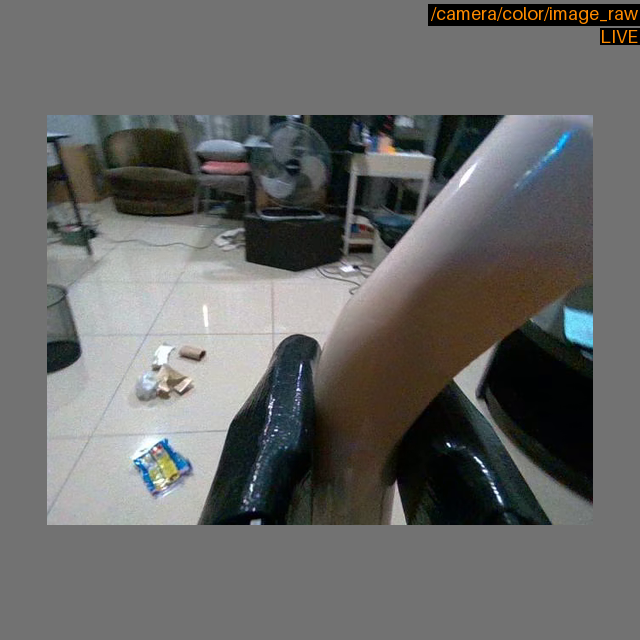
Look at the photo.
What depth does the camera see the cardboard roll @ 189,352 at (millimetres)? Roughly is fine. 1269
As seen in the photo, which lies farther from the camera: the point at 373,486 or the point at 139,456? point at 139,456
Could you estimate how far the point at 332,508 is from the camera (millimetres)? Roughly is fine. 75
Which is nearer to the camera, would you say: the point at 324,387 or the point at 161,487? point at 324,387
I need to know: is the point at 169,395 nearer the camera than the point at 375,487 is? no
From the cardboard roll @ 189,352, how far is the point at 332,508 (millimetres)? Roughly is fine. 1290
